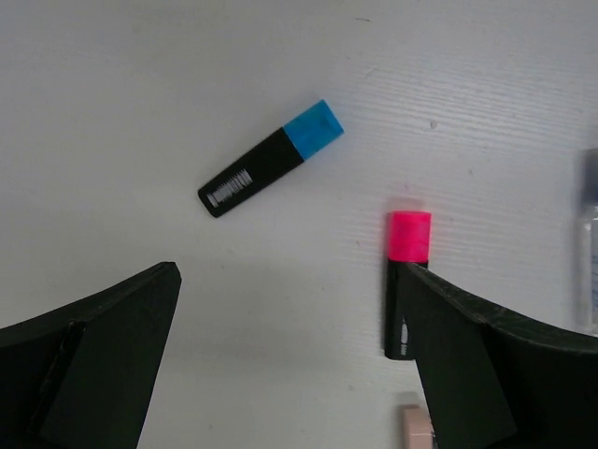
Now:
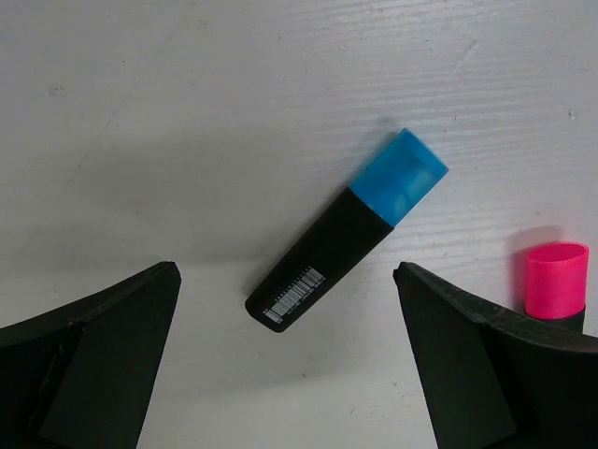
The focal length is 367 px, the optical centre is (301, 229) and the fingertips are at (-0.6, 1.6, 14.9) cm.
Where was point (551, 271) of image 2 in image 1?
[405, 221]
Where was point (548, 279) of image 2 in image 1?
[403, 227]
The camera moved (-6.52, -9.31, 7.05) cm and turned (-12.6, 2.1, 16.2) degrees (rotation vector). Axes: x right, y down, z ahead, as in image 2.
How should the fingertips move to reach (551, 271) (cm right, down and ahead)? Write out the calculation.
In image 1: (405, 221)
Lens distortion: small
Without the rotation = (405, 221) rotated by (12.6, -2.1, -16.2) degrees = (376, 112)
Shift in x = 376 - 551 = -175 px
Pixels from centre = 376 - 301 = 75 px
Depth = (focal length · move right - pixels from centre · move ahead) / shift = (367 · (-6.52) - 75 · 7.05) / (-175) = (-2392.84 - 528.75) / (-175) = -2921.59 / (-175) = 16.7 cm
Right of the camera = (x - centre x) · depth / focal length = (551 - 301) · 16.7 / 367 = 11.4 cm
Down from the camera = (y - centre y) · depth / focal length = (271 - 229) · 16.7 / 367 = 1.9 cm
Offset = (right, down, depth) - fingertips = (11.4, 1.9, 16.7) - (-0.6, 1.6, 14.9) = (12.0, 0.3, 1.8) cm
Between the fingers? no
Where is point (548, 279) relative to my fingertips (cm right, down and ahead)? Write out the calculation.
In image 1: (403, 227)
Lens distortion: small
Without the rotation = (403, 227) rotated by (12.6, -2.1, -16.2) degrees = (376, 119)
Shift in x = 376 - 548 = -172 px
Pixels from centre = 376 - 301 = 75 px
Depth = (focal length · move right - pixels from centre · move ahead) / shift = (367 · (-6.52) - 75 · 7.05) / (-172) = (-2392.84 - 528.75) / (-172) = -2921.59 / (-172) = 17.0 cm
Right of the camera ≈ 11.6 cm
Down from the camera ≈ 2.3 cm
Offset = (right, down, depth) - fingertips = (11.6, 2.3, 17.0) - (-0.6, 1.6, 14.9) = (12.2, 0.7, 2.1) cm
Between the fingers? no
